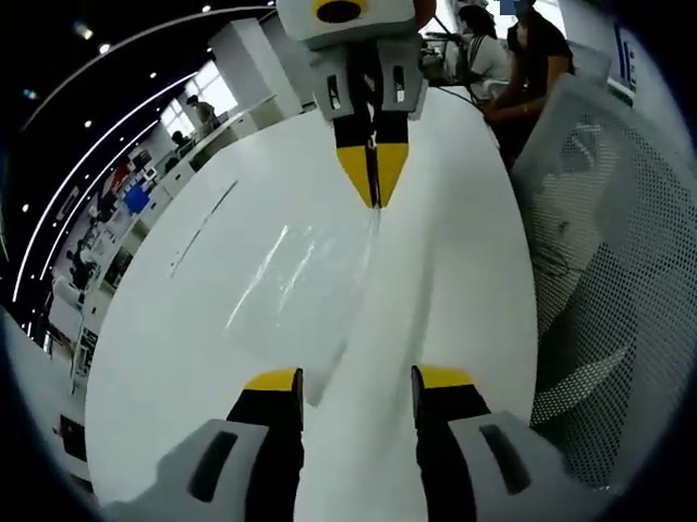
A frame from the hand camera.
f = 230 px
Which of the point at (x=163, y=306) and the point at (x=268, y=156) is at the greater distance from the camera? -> point at (x=268, y=156)
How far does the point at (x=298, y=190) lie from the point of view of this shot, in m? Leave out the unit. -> 0.360
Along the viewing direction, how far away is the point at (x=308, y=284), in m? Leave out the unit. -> 0.236
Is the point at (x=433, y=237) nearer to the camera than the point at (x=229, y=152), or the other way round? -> point at (x=433, y=237)
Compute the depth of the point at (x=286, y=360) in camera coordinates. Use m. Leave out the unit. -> 0.192
